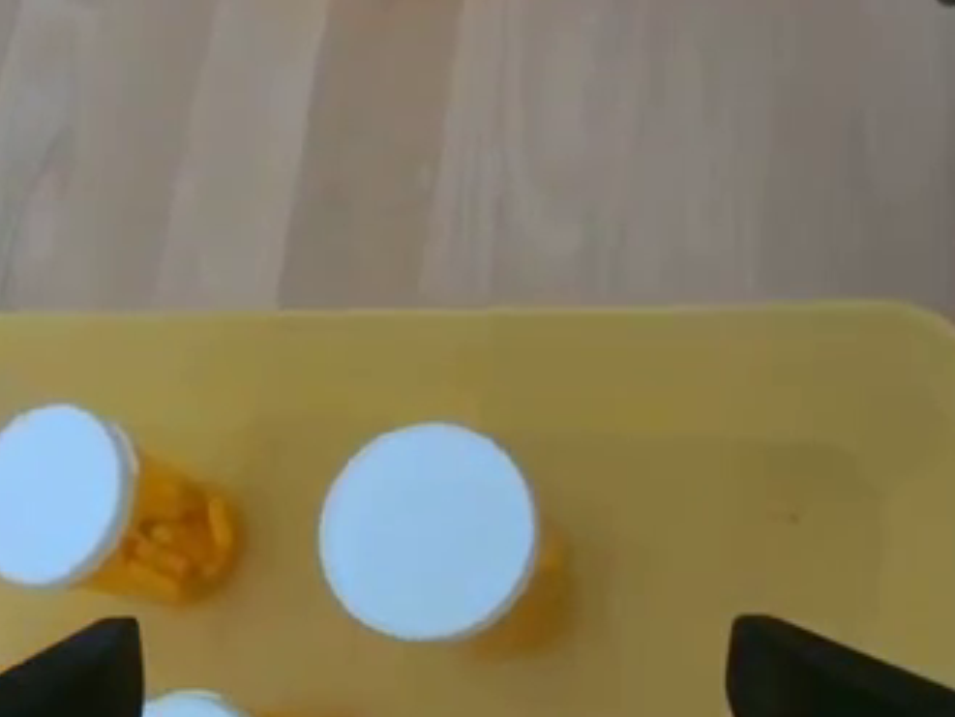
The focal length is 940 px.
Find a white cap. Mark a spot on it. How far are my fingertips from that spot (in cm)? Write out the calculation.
Where the fingertips would meet: pixel (444, 664), depth ≈ 11.0 cm
White cap: pixel (428, 506), depth ≈ 18.8 cm
Ahead = object depth − fingertip depth = 18.8 − 11.0 = 7.8 cm
Right of the fingertips ≈ 0.4 cm
Down from the fingertips ≈ -1.8 cm
Total distance = √(ahead² + right² + down²) = √(7.8² + 0.4² + (-1.8)²) = 8.0 cm
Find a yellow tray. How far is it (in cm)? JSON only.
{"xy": [750, 445], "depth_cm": 23.3}
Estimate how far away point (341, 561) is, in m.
0.192
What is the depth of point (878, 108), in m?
0.241
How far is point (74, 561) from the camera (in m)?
0.217
